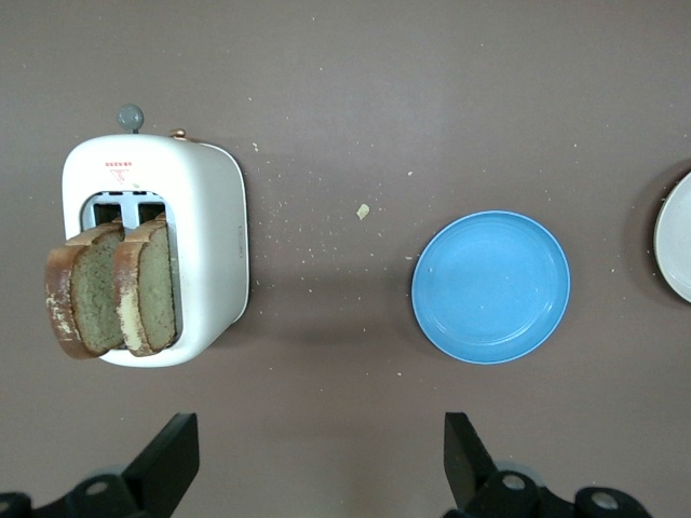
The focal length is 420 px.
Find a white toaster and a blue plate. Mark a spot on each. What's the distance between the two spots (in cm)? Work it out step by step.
White toaster: pixel (206, 249), depth ≈ 39.4 cm
Blue plate: pixel (492, 286), depth ≈ 54.0 cm
Gap across the image ≈ 32.3 cm
Depth gap = 54.0 - 39.4 = 14.6 cm
Total distance = √(gap across the image² + depth gap²) = √(32.3² + 14.6²) = 35.4 cm
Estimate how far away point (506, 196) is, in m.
0.524
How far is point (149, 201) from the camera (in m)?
0.376
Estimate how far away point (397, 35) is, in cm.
49.0
